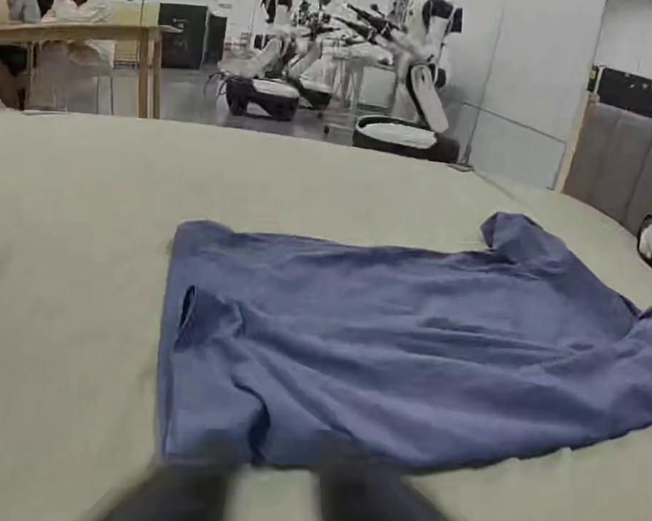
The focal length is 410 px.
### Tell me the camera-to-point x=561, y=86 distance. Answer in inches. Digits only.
98.8

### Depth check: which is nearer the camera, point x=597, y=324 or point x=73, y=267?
point x=73, y=267

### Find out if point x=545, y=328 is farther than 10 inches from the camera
yes

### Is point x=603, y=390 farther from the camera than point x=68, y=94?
no

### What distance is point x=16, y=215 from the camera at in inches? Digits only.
16.1

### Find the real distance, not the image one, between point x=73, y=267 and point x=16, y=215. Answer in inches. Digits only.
6.5

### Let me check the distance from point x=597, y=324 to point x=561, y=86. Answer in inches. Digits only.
109.1

